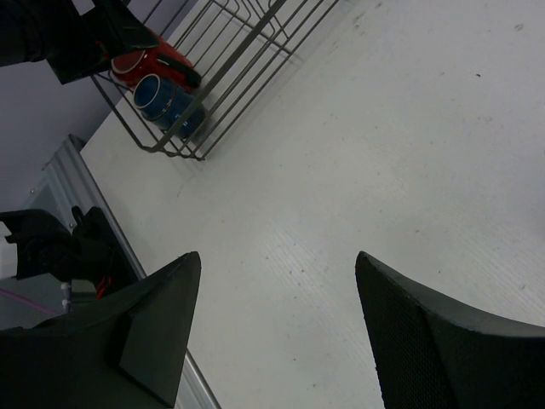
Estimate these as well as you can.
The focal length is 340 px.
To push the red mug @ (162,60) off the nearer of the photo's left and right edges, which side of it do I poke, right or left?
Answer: Right.
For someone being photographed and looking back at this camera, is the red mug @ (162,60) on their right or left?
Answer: Right.
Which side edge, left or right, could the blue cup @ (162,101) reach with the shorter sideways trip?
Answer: Left.
